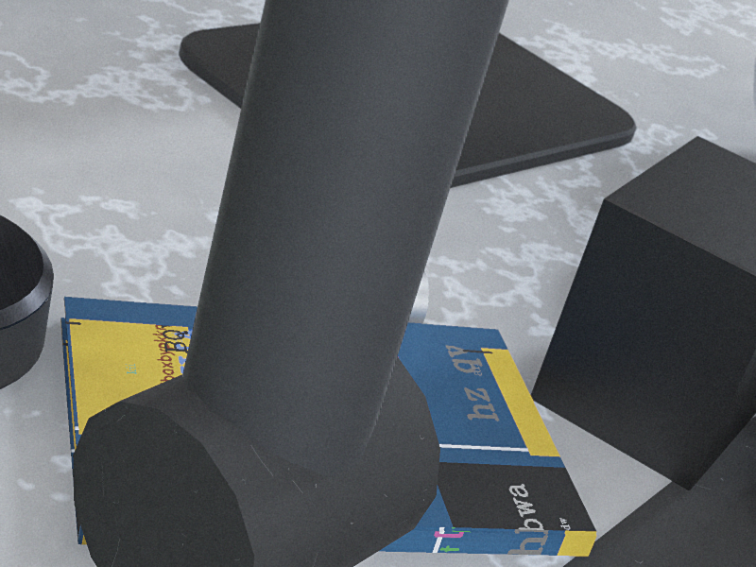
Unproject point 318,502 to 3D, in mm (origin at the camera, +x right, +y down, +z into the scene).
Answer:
(-13, 49, 324)

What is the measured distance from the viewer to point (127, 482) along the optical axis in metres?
0.33

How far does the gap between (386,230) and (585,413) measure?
0.29 metres

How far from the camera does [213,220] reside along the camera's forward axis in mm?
635

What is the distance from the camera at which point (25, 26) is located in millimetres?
753

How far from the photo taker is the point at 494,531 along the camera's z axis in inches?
19.24

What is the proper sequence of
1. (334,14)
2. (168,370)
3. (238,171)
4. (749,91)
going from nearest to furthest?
(334,14) → (238,171) → (168,370) → (749,91)

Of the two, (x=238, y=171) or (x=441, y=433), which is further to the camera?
(x=441, y=433)

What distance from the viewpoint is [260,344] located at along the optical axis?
0.31 metres

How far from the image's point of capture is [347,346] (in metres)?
0.31

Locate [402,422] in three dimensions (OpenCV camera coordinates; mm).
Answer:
(6, 33, 347)

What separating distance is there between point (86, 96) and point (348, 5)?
0.46 meters

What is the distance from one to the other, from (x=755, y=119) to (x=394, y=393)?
60.4cm

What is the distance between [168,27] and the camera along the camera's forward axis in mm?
796

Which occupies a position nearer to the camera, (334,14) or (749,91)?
(334,14)

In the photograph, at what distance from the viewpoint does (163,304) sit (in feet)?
1.81

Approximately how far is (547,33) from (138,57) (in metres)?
0.29

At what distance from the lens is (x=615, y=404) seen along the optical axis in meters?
0.56

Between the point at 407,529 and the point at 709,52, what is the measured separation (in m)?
0.68

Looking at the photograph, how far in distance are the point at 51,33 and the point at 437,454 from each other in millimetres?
470

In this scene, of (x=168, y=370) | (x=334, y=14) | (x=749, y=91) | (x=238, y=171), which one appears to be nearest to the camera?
(x=334, y=14)

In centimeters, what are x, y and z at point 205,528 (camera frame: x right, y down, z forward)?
(-3.7, 5.3, 31.7)
